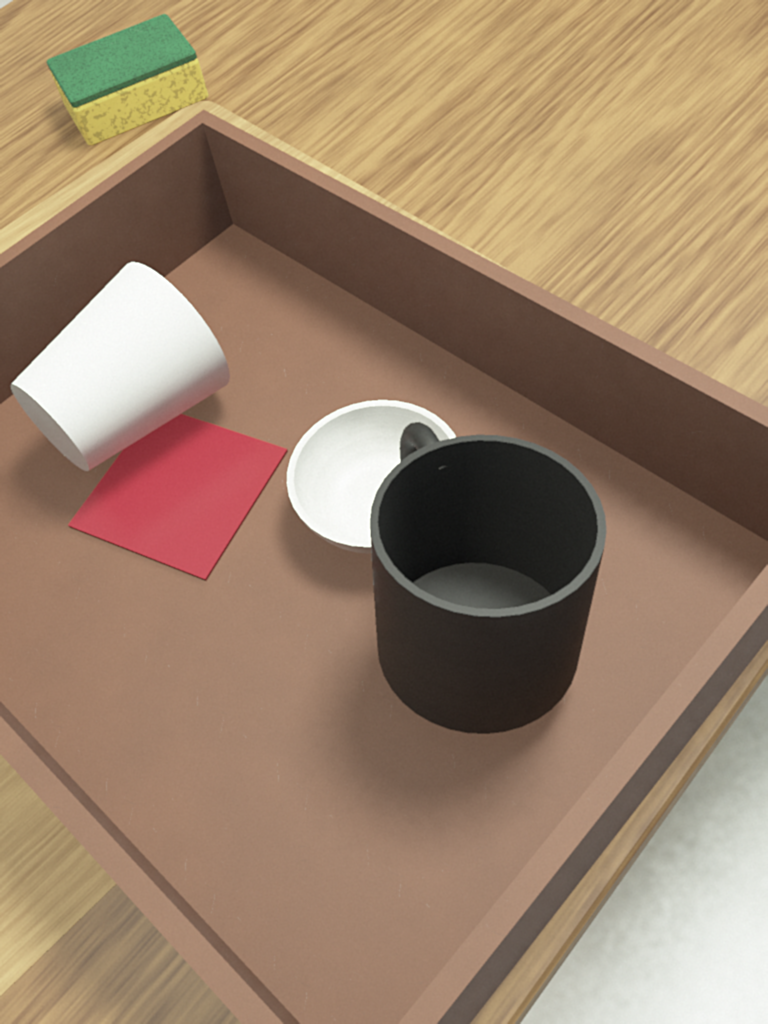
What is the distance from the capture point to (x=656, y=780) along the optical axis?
0.40 meters

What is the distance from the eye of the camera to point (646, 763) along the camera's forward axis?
1.130 ft

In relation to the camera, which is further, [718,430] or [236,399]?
[236,399]

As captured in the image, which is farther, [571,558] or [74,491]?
[74,491]

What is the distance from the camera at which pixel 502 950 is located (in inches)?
12.73

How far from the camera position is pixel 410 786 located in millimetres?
413

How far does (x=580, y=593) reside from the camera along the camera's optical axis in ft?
1.14

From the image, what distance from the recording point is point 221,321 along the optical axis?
1.878 feet

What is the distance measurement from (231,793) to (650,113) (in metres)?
0.49

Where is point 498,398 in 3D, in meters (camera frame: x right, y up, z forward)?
(0.059, 0.059, 0.519)

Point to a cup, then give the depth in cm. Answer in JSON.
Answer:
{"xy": [121, 369], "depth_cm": 47.4}

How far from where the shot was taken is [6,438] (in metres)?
0.54

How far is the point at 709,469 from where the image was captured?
45.0 cm

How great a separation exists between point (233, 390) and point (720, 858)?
35.82 inches

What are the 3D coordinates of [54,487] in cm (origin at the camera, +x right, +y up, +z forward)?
(-17.1, 1.3, 52.0)

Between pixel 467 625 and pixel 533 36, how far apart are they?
51.6 centimetres

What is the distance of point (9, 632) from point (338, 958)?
218mm

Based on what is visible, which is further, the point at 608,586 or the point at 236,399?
the point at 236,399

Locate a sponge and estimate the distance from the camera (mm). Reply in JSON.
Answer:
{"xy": [128, 78], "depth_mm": 659}
